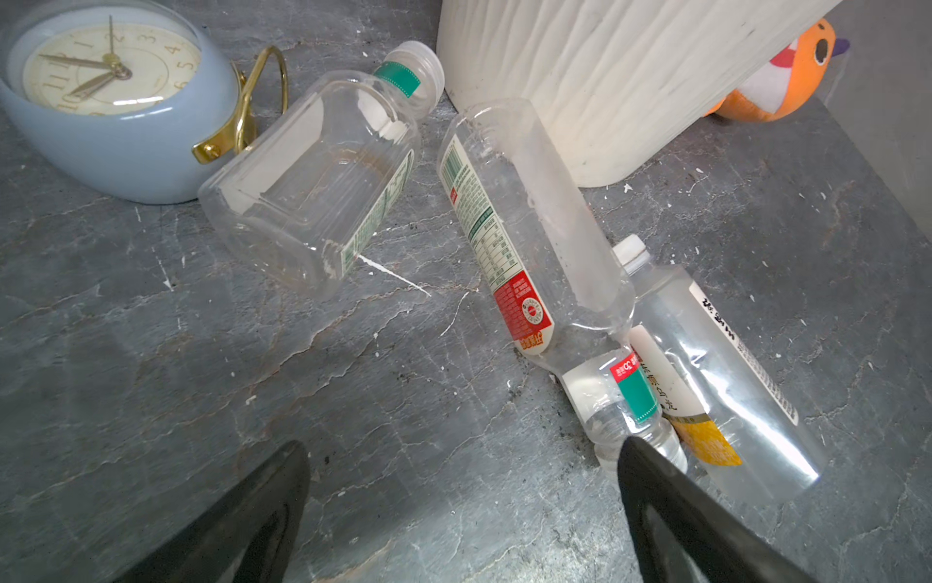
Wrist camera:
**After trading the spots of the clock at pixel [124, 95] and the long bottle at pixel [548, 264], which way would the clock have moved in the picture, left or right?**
Right.

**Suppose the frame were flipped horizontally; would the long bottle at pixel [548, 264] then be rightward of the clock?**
No.

